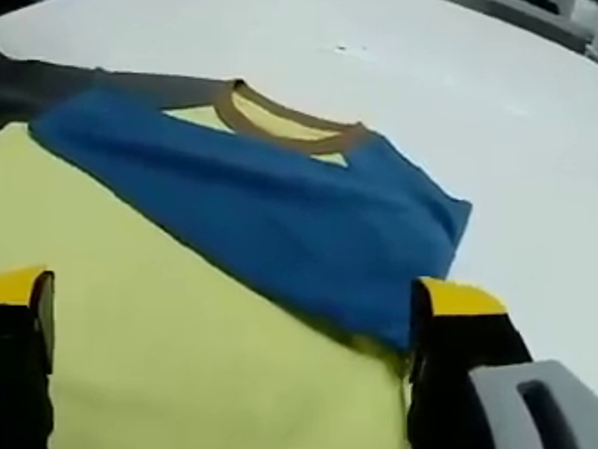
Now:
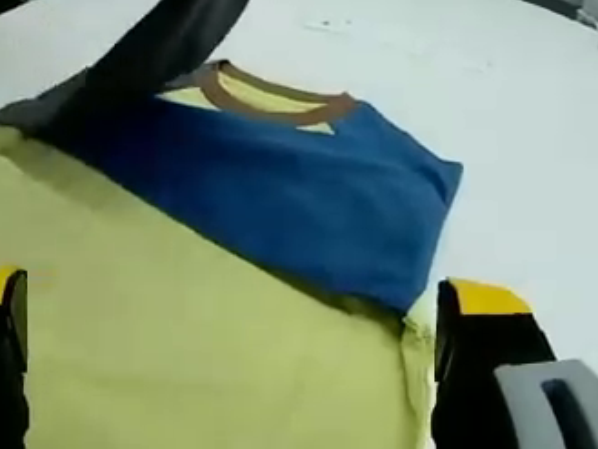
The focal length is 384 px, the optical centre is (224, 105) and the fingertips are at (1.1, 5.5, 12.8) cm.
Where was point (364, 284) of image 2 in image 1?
[373, 323]
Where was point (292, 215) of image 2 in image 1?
[302, 246]
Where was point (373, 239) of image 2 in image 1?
[381, 277]
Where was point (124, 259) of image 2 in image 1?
[131, 278]
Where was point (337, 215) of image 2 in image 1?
[346, 250]
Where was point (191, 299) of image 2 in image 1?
[197, 324]
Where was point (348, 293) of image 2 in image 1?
[356, 332]
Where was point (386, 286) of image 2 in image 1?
[393, 326]
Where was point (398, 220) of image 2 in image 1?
[407, 259]
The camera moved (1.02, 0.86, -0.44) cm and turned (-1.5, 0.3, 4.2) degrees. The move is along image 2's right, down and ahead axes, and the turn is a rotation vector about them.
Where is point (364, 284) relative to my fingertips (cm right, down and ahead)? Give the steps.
Same point in image 1: (373, 323)
Lens distortion: too large to triangulate
Estimated depth ≈ 16.4 cm
Right of the camera ≈ 6.8 cm
Down from the camera ≈ 8.7 cm
Offset = (right, down, depth) − fingertips = (6.8, 8.7, 16.4) − (1.1, 5.5, 12.8) = (5.7, 3.2, 3.6) cm
Is that point where the fingertips would close? no
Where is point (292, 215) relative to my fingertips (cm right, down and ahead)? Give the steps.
Same point in image 1: (302, 246)
Lens distortion: too large to triangulate
Estimated depth ≈ 21.4 cm
Right of the camera ≈ 4.0 cm
Down from the camera ≈ 6.4 cm
Offset = (right, down, depth) − fingertips = (4.0, 6.4, 21.4) − (1.1, 5.5, 12.8) = (2.9, 0.9, 8.6) cm
Is that point where the fingertips would close? no
